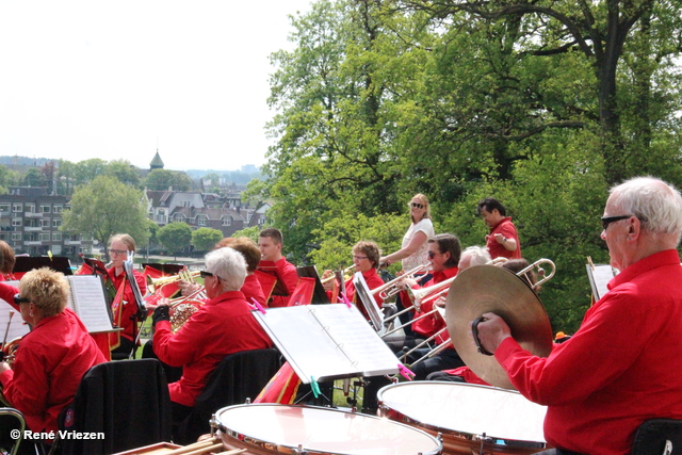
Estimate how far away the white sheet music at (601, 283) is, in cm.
544.1
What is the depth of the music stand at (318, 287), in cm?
541.0
